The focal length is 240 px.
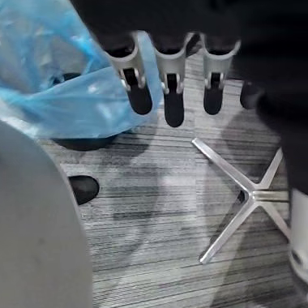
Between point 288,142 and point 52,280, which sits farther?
point 52,280

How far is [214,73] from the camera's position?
14.1 centimetres

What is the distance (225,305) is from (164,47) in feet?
2.272

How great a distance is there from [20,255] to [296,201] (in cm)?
11.7

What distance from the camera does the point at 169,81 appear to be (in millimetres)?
149

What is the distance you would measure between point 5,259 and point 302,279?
0.114m

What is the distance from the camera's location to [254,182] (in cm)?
68.1

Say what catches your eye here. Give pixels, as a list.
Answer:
- blue bag (35, 86)

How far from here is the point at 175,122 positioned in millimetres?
174

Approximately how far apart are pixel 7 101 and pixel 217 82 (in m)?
0.233

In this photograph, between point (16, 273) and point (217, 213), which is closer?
point (16, 273)

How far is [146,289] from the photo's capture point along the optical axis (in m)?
0.574

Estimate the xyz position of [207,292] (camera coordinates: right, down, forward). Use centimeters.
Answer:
(13.8, 35.8, 60.7)

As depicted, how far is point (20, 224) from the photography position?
125mm

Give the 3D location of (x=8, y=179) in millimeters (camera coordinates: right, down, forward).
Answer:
(-67, 12, 129)

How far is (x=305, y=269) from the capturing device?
0.213ft

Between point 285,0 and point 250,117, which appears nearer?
point 285,0

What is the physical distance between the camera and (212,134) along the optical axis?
67.2 cm
